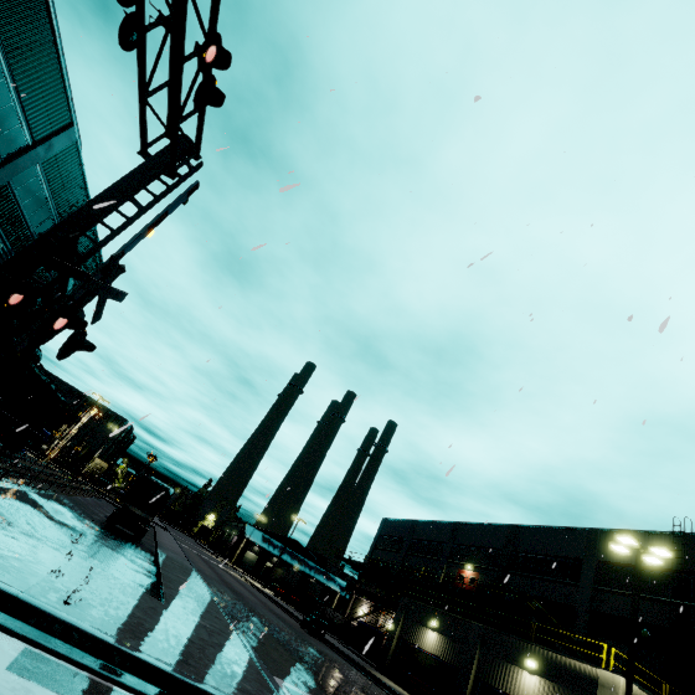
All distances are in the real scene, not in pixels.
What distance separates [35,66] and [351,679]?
30998mm

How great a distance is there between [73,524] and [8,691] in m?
18.2

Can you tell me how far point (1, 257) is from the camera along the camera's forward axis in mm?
23214

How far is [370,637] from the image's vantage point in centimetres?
2998

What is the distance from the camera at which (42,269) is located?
27.2 metres

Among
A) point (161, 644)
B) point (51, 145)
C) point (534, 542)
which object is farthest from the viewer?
point (534, 542)

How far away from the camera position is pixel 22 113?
61.3 ft

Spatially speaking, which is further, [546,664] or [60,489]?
[60,489]

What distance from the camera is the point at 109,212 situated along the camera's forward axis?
29.3 ft

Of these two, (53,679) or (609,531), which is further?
(609,531)

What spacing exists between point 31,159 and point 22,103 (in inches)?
111

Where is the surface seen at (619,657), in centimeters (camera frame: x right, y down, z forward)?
(1635, 1858, 2281)

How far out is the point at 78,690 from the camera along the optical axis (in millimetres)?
4733

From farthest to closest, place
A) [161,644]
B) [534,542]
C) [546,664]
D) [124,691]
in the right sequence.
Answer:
[534,542], [546,664], [161,644], [124,691]

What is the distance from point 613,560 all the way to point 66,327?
34.0 m

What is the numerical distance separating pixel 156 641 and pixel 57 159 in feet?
81.5

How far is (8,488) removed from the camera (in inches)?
623

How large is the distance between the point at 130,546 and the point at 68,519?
16.1 feet

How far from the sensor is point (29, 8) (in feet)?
52.8

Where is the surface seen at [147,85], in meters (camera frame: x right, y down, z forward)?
(-4.07, -5.34, 8.38)

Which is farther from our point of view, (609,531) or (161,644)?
(609,531)

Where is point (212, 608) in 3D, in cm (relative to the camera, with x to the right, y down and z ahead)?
(-473, 927, 1388)

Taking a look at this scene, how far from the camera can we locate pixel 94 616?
21.5 feet
